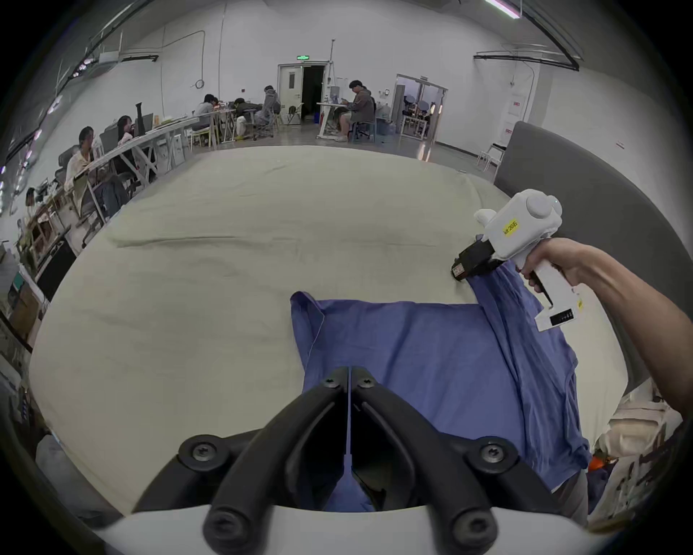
In this image, the depth of the spot at pixel 392,220 is roughly 48.3 cm.
The z-distance from the camera to the spot at pixel 378,257 is 38.1 cm.
Looking at the spot at pixel 332,113 and the spot at pixel 285,364, the one further back is the spot at pixel 332,113.
Of the spot at pixel 188,363 and the spot at pixel 378,121, the one farther from the camera is the spot at pixel 378,121.
From where the picture was taken, the spot at pixel 461,165 is about 389.5 cm away.
The actual distance between the spot at pixel 461,165 and the spot at pixel 332,113 is close to 311.6 cm.
